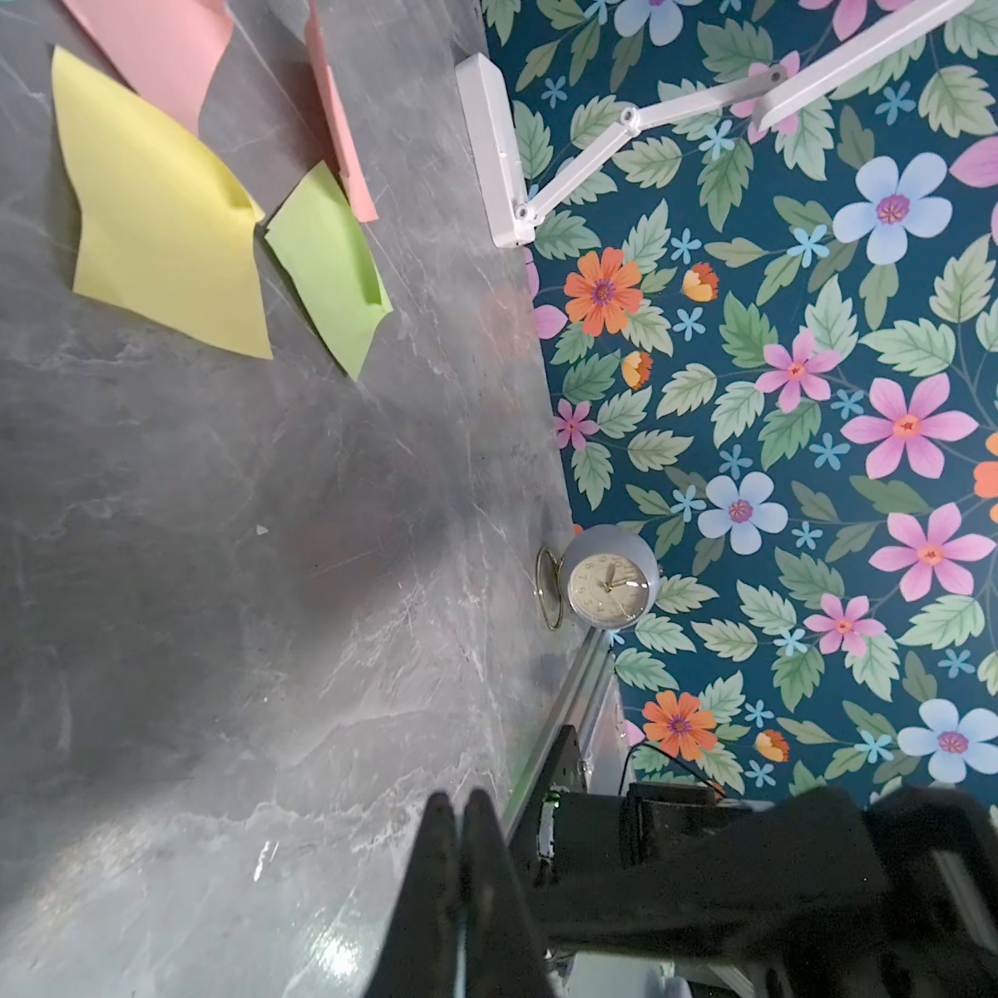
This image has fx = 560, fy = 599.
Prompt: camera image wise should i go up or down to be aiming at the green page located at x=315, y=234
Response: up

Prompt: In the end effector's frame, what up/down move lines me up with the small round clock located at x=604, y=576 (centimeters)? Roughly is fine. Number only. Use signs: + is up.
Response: -19

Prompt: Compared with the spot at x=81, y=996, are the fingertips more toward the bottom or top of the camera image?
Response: top

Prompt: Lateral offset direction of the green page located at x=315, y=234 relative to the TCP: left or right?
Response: left

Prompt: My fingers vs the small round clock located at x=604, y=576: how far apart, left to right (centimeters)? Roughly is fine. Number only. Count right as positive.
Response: 12

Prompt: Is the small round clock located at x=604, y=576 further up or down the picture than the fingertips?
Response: up

